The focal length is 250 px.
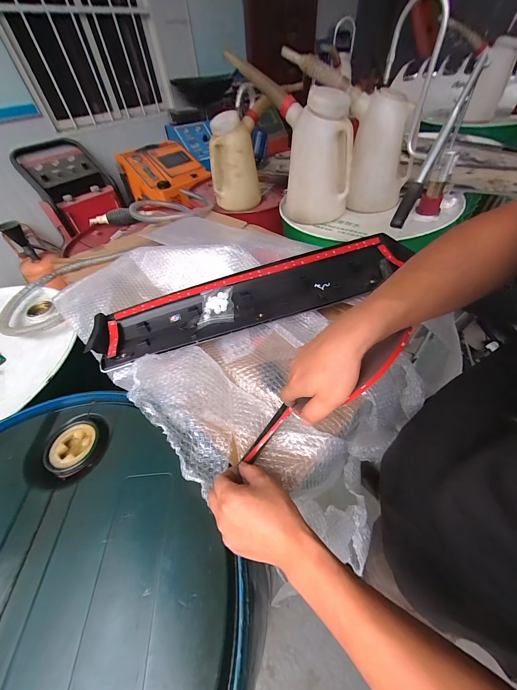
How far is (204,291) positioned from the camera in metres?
0.579

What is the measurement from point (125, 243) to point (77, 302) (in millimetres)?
358

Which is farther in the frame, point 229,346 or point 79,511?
point 229,346

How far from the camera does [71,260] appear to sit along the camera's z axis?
31.71 inches

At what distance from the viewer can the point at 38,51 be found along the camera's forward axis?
143.6cm

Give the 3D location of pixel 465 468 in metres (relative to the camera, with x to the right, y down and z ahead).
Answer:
(0.200, 0.119, 0.243)

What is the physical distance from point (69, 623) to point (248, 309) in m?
0.512

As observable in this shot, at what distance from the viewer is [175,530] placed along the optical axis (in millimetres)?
325

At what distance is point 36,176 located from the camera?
1514mm

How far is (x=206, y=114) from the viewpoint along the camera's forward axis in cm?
196.4

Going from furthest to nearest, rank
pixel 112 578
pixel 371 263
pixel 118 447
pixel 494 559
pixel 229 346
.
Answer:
pixel 371 263, pixel 229 346, pixel 118 447, pixel 112 578, pixel 494 559

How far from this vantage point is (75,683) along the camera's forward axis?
250 mm

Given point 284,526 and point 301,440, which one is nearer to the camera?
point 284,526

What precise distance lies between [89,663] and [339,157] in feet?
3.492

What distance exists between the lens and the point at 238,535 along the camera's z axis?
0.876 ft

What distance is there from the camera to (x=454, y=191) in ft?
2.564

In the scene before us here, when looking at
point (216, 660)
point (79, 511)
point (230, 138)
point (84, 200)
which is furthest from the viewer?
point (84, 200)

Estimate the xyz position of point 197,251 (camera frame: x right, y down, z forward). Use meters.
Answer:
(-0.153, -0.236, 0.633)

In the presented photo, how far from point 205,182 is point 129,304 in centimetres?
101.8

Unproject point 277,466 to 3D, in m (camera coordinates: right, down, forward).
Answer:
(0.027, 0.173, 0.359)

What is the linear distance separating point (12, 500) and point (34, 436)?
10.1 cm

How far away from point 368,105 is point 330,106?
124 mm

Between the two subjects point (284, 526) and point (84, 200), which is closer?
point (284, 526)
